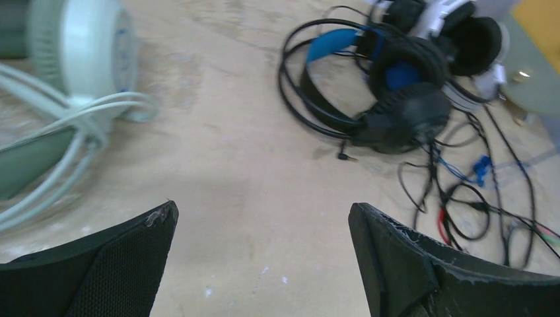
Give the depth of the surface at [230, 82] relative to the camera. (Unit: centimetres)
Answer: The surface at [230, 82] sits about 33.7 cm away.
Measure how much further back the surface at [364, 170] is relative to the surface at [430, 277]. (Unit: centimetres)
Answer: Roughly 28.5 cm farther from the camera.
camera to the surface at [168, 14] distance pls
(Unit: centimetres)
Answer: The camera is 34.4 cm from the surface at [168, 14].
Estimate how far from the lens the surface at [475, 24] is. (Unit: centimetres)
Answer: 47.5 cm or so.
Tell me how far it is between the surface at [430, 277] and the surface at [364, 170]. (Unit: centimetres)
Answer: That's roughly 29.3 cm.
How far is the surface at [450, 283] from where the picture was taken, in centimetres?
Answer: 6.7 cm or so.
